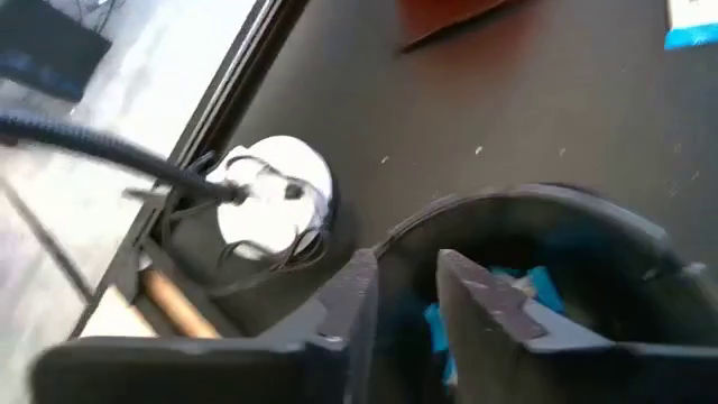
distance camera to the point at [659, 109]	269 millimeters.
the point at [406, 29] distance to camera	376 millimeters.
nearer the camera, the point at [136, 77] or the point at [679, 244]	The point at [679, 244].
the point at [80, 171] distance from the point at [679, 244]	2641 millimeters.
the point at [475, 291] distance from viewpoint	76 millimeters.
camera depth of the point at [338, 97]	392 millimeters.
